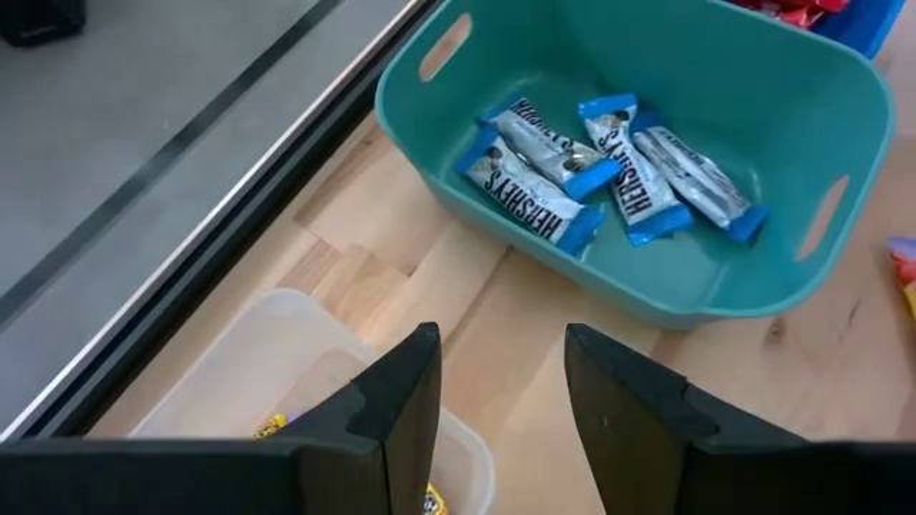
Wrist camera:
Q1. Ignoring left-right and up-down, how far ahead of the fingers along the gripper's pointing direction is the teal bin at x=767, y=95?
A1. about 15.2 centimetres

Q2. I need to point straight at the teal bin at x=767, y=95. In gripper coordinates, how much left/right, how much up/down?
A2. right: 14.5 centimetres, up: 5.6 centimetres

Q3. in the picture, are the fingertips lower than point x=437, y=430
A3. no

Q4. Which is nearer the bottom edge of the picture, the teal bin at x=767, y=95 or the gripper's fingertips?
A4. the gripper's fingertips

